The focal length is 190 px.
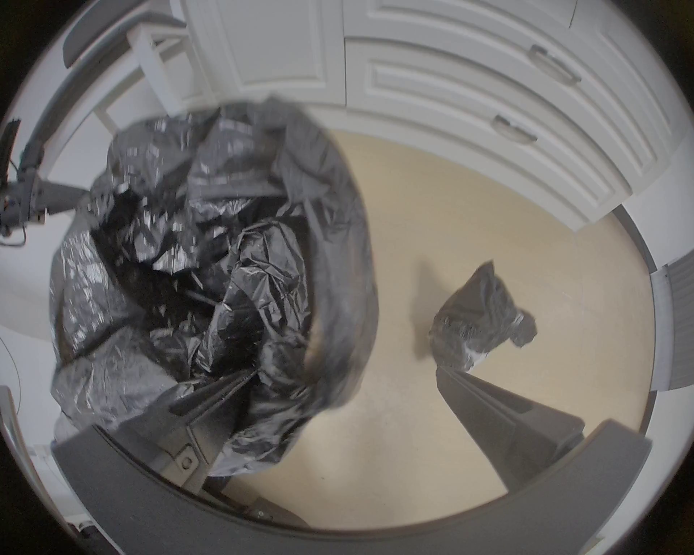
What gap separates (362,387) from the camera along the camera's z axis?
266 millimetres

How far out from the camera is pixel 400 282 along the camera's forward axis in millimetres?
318

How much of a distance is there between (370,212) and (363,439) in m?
0.407

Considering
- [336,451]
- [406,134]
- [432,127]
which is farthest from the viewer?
[406,134]

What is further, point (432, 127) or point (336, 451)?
point (432, 127)

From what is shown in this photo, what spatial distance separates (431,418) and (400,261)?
0.276 meters

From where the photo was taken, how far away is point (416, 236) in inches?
13.66

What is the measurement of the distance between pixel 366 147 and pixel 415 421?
0.612 meters

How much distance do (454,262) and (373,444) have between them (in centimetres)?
34.8

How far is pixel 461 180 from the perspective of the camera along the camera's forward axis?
400mm

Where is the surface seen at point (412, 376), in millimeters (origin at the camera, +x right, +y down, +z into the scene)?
(105, 157, 270)

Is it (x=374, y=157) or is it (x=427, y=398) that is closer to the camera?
(x=427, y=398)

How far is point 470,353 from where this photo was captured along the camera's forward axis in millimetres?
181

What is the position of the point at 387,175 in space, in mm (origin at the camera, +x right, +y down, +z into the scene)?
(95, -239, 400)

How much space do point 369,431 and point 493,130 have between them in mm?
645

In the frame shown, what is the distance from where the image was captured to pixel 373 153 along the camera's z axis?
1.402 ft

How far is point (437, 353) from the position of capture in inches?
8.49

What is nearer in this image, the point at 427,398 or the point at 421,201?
the point at 427,398

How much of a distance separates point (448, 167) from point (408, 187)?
0.514 ft

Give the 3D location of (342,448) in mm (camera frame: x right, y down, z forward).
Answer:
(-8, 269, 234)

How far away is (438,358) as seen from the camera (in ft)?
0.703

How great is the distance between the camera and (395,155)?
425mm

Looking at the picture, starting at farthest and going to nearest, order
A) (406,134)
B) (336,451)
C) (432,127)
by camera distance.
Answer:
(406,134) > (432,127) > (336,451)
